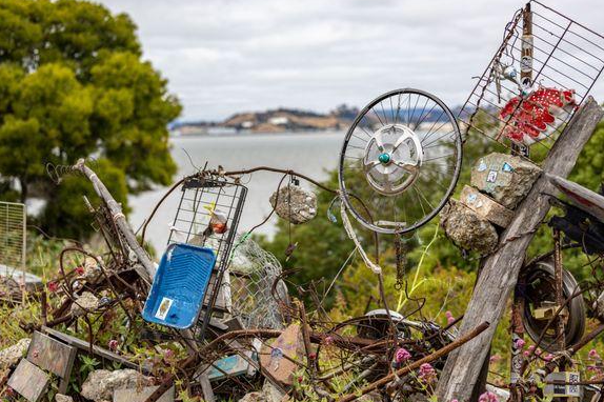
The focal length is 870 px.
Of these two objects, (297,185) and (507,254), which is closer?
(507,254)

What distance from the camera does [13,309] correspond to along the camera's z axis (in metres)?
6.71

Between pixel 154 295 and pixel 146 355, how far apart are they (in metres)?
0.51

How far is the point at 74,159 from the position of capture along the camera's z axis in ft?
71.6

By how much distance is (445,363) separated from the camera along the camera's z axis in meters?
4.60

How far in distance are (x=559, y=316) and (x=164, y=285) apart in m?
2.22

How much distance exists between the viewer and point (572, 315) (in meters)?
4.38

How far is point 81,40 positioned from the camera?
24.3m

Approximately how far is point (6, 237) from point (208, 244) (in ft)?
9.30

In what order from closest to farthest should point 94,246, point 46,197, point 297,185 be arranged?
point 297,185 < point 94,246 < point 46,197

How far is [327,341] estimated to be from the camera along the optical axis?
489 centimetres

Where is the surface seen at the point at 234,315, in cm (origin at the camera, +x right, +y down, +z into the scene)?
(-42, 71, 541)

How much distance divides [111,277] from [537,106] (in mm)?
2926

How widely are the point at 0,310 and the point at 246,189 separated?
8.09 feet

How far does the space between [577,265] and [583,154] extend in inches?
73.1

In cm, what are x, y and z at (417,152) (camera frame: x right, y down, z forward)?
(61, -26, 456)

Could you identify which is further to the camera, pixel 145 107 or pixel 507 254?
pixel 145 107

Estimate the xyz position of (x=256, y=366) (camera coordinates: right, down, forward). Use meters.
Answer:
(-0.27, 0.96, 5.02)

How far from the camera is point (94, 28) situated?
24.8 meters

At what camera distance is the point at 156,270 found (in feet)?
17.5

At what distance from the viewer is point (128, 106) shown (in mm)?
22597

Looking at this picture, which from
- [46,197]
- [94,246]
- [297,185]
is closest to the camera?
[297,185]

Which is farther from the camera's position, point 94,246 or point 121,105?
point 121,105
